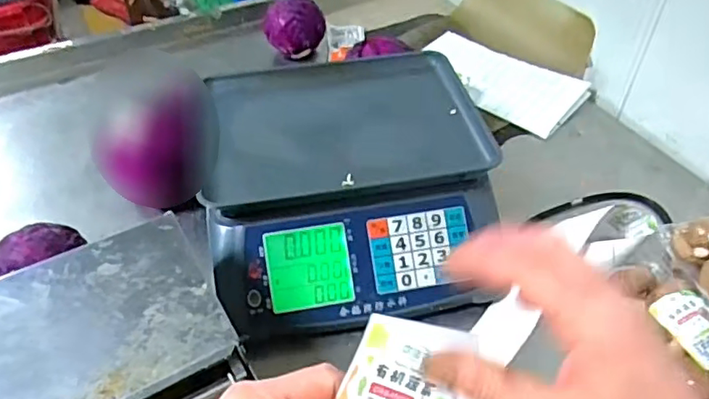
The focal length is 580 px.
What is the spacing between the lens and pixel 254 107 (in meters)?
0.703

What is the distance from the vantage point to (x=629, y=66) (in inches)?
33.20

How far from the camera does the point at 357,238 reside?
62.5 cm

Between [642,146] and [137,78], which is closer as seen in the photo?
[642,146]

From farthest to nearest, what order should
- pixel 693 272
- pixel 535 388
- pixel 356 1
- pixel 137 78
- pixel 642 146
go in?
pixel 356 1, pixel 137 78, pixel 642 146, pixel 693 272, pixel 535 388

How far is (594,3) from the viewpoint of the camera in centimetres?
85.5

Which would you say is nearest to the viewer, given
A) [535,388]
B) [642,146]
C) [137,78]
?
[535,388]

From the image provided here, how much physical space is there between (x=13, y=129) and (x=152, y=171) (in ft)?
1.283

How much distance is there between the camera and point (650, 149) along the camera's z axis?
0.821 metres

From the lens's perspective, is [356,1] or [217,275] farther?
[356,1]

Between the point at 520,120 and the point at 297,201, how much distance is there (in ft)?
1.365

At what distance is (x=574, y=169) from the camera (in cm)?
79.9

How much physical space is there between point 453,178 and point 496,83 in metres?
0.345

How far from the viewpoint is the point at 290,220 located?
24.54 inches

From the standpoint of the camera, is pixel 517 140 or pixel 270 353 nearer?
pixel 270 353

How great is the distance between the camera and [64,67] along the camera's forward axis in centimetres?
97.7

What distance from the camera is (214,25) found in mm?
1057

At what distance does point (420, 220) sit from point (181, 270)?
0.870 feet

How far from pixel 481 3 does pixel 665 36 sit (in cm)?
31.9

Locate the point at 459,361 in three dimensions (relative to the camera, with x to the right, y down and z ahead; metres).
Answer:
(0.043, 0.067, 0.239)

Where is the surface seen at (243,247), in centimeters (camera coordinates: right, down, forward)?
(-11.7, 5.0, 61.4)

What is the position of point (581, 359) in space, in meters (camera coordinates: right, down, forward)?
(0.088, 0.062, 0.225)

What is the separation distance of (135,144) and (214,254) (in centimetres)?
16.4
